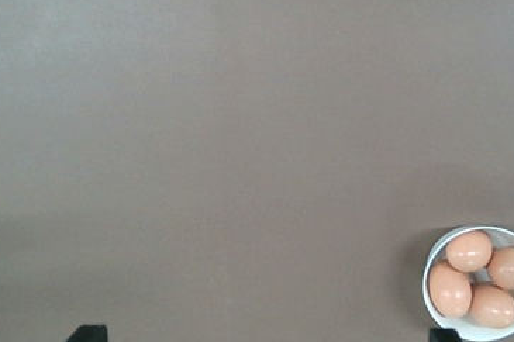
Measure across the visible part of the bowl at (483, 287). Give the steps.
Real size ≈ 11.4 cm
Endpoints: (483, 225), (483, 341)
Apparent size = 341 - 225 = 116 px
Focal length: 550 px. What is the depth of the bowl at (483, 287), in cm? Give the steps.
Depth = focal length * real size / apparent size = 550 * 11.4 / 116 = 54.1 cm
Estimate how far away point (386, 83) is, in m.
0.56
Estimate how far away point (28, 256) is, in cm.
59.1
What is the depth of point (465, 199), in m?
0.57
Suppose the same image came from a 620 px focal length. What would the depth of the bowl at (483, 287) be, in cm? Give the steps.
Depth = focal length * real size / apparent size = 620 * 11.4 / 116 = 60.9 cm
